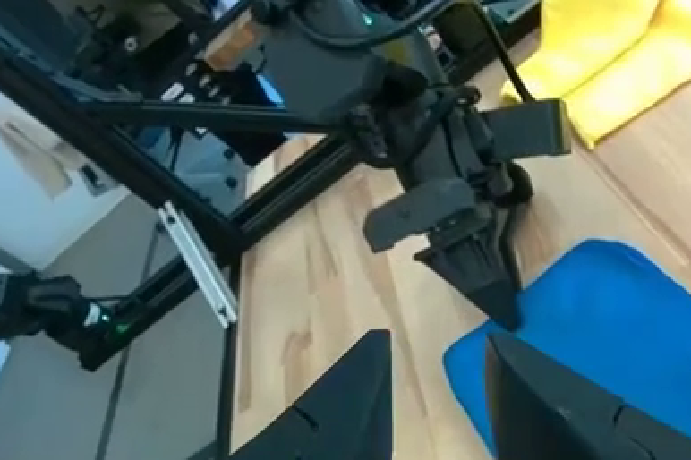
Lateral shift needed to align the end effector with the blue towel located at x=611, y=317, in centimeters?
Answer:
right by 11.4 centimeters
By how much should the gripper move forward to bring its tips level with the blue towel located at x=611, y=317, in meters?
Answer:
0.210 meters
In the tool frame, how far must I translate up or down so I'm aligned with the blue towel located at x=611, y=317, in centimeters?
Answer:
down by 9.7 centimeters
